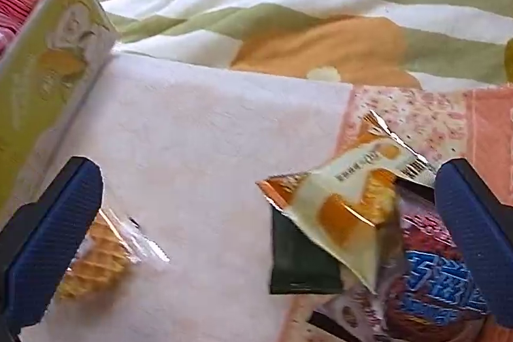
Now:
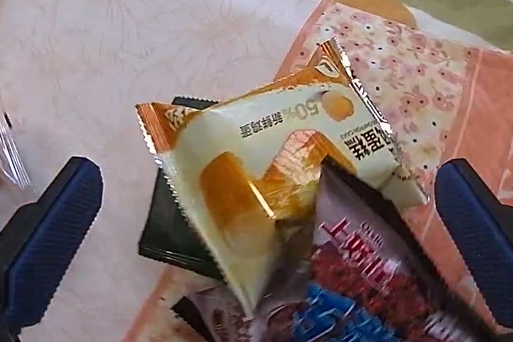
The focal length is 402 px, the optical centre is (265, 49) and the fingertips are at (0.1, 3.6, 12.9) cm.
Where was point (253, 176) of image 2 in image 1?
[352, 203]
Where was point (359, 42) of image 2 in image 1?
[387, 109]
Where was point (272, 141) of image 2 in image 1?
[358, 180]
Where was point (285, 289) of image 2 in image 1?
[390, 270]
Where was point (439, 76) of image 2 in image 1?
[448, 117]
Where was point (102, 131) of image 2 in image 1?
[219, 213]
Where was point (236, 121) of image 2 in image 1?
[332, 174]
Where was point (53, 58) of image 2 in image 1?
[159, 169]
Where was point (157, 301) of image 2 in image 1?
[292, 324]
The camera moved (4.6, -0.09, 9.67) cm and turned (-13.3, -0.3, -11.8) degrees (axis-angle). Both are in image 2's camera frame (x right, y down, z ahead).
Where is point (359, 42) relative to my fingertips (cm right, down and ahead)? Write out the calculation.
In image 1: (387, 109)
Lens distortion: too large to triangulate
Estimated depth: about 25.5 cm
Right of the camera = (x - centre x) * depth / focal length = (359 - 265) * 25.5 / 402 = 6.0 cm
Down from the camera = (y - centre y) * depth / focal length = (42 - 49) * 25.5 / 402 = -0.4 cm
Offset = (right, down, depth) - fingertips = (6.0, -0.4, 25.5) - (0.1, 3.6, 12.9) = (5.9, -4.0, 12.6) cm
Between the fingers? no
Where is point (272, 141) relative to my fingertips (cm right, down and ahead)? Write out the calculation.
In image 1: (358, 180)
Lens distortion: too large to triangulate
Estimated depth: about 16.3 cm
Right of the camera = (x - centre x) * depth / focal length = (272 - 265) * 16.3 / 402 = 0.3 cm
Down from the camera = (y - centre y) * depth / focal length = (141 - 49) * 16.3 / 402 = 3.7 cm
Offset = (right, down, depth) - fingertips = (0.3, 3.7, 16.3) - (0.1, 3.6, 12.9) = (0.2, 0.1, 3.4) cm
Between the fingers? no
